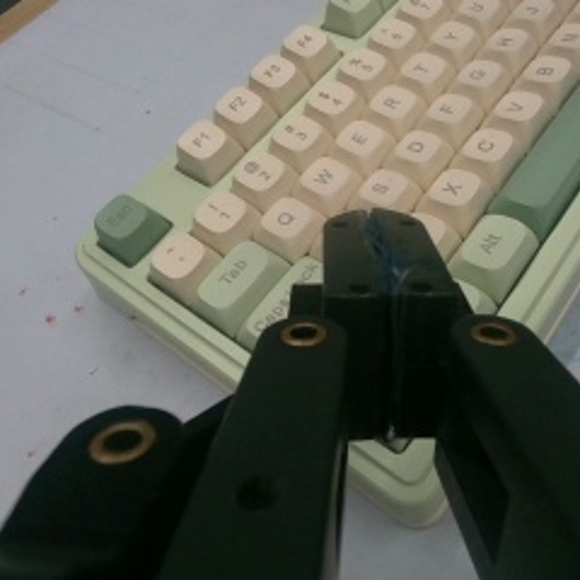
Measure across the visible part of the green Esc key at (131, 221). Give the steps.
Actual size ≈ 1.9 cm
Endpoints: (106, 251), (146, 206)
Apparent size = √((146 − 106)² + (251 − 206)²) = 60 px
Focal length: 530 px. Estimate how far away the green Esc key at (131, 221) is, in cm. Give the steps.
Distance = focal length × actual size / apparent size = 530 × 1.9 / 60 = 16.8 cm
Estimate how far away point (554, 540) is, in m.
0.051
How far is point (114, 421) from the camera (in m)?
0.065
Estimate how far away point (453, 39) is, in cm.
18.7
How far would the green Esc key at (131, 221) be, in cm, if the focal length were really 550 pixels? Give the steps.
Distance = focal length × actual size / apparent size = 550 × 1.9 / 60 = 17.4 cm
